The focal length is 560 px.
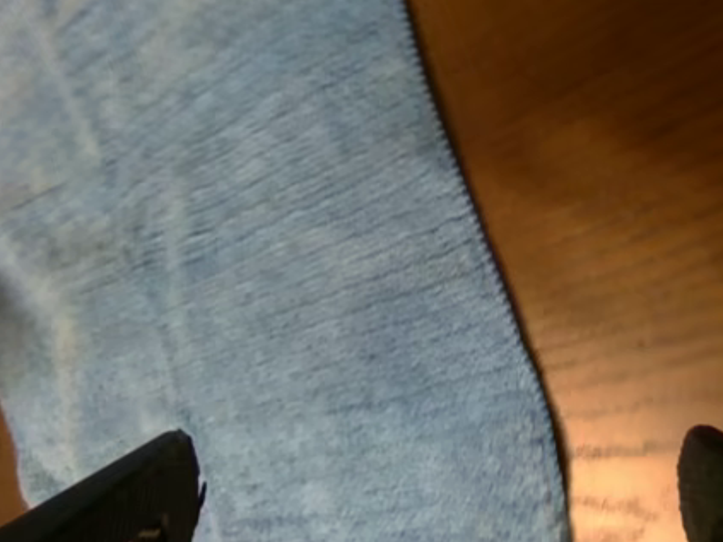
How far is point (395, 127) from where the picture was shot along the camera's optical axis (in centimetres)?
15.6

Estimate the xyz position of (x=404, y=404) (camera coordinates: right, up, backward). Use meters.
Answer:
(0.014, -0.041, -0.171)

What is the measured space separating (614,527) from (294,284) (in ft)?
0.390

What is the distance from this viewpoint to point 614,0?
0.119 metres

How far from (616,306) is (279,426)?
12.5 cm

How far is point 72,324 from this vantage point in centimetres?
26.6

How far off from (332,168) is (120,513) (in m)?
0.115

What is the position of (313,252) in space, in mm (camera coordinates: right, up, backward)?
(-15, 6, -181)

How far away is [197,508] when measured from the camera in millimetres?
102

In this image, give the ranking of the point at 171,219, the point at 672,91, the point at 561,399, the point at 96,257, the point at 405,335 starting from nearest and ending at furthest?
the point at 672,91 → the point at 561,399 → the point at 405,335 → the point at 171,219 → the point at 96,257

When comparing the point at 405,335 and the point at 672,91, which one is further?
the point at 405,335

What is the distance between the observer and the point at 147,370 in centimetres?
24.0

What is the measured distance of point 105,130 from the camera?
0.760 feet

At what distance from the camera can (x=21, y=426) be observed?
312mm

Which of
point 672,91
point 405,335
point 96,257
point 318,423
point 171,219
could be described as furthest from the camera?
point 96,257

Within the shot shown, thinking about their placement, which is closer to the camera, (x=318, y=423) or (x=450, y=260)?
(x=450, y=260)

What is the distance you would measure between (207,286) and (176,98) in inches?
2.67

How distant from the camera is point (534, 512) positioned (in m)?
0.151

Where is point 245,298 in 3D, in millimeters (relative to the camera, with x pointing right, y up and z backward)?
(-40, -10, -201)

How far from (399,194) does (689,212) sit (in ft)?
0.251

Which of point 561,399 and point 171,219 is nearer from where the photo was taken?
point 561,399

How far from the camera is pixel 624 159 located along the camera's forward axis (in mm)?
123

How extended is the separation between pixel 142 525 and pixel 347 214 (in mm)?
105
